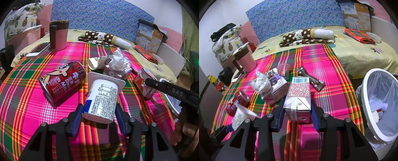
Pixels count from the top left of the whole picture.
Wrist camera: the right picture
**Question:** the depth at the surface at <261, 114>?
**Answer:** 16.9 cm

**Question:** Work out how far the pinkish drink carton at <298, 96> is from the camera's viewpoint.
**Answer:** 10.9 cm

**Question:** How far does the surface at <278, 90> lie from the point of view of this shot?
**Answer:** 16.7 cm

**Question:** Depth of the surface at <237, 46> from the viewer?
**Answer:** 74.4 cm

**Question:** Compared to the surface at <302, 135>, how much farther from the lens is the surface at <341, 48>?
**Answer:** 30.0 cm

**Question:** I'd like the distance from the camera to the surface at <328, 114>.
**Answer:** 7.5 cm

